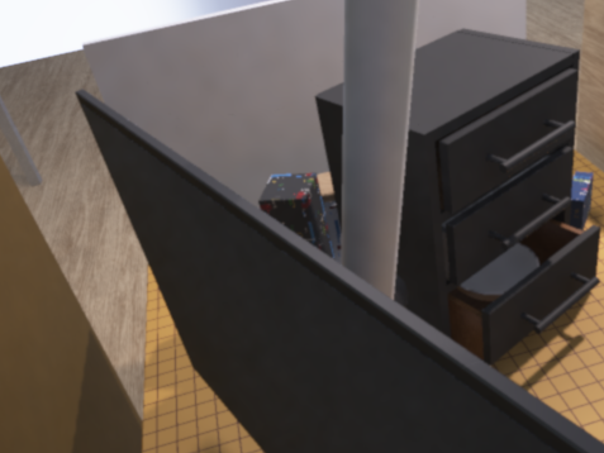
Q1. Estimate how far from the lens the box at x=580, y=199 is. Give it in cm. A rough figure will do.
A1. 94

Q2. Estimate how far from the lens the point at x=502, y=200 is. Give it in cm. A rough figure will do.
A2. 74

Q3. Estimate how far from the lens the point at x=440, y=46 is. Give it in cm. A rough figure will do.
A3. 85

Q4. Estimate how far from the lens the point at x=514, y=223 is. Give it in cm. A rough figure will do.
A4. 78

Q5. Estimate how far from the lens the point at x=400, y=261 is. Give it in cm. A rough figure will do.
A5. 79

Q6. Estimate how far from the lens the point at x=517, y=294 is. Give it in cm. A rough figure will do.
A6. 75

